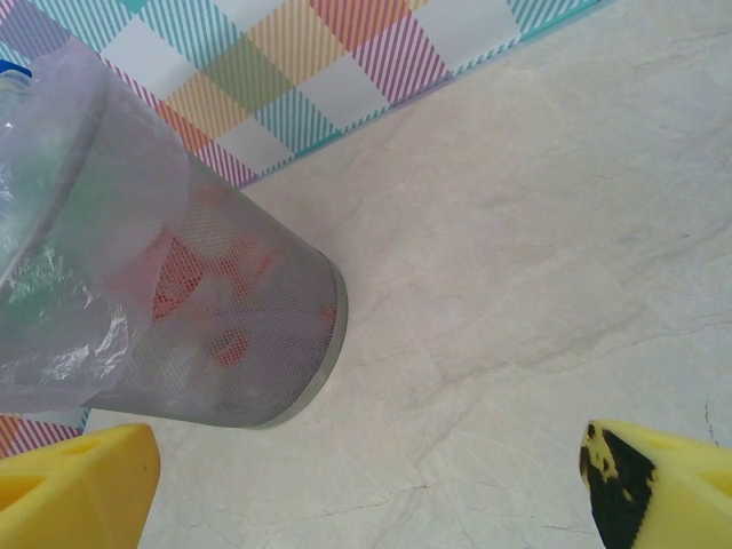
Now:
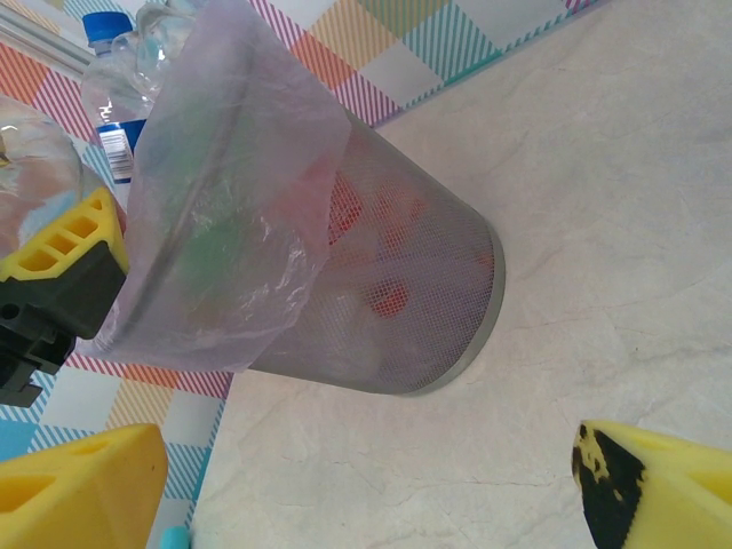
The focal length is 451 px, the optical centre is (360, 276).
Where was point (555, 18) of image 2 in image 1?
[380, 109]
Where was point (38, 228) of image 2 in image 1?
out of view
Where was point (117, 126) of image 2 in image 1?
out of view
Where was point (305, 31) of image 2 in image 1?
[161, 101]
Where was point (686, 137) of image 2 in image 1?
[471, 204]
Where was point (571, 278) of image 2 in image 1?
[397, 318]
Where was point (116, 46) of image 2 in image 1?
out of view
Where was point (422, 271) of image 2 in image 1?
[267, 317]
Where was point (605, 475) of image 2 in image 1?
on the gripper
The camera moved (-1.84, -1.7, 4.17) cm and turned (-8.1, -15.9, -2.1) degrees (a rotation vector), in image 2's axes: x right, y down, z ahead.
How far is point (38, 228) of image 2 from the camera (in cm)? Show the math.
Match in image 1: out of view, so can't triangulate
Estimated depth ≈ 18.4 cm
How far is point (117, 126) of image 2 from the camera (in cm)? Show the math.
Match in image 1: out of view, so can't triangulate
Estimated depth ≈ 31.8 cm
